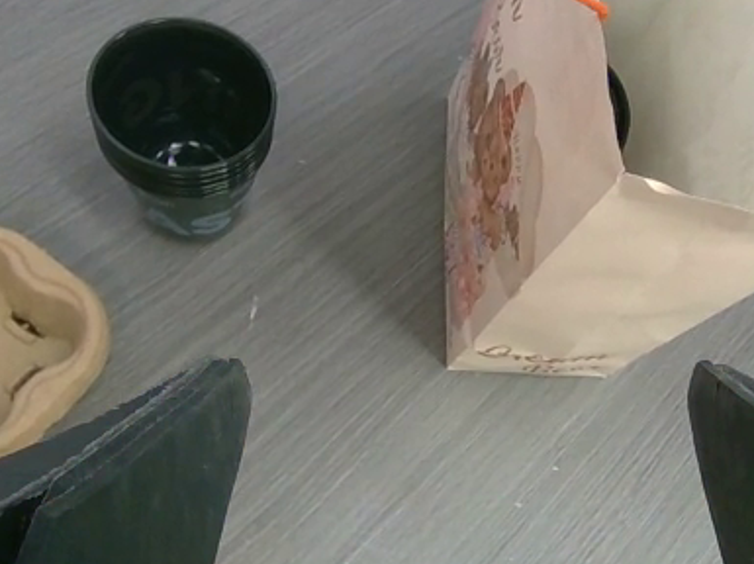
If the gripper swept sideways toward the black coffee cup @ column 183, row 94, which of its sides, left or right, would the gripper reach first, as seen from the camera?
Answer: right
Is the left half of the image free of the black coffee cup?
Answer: no
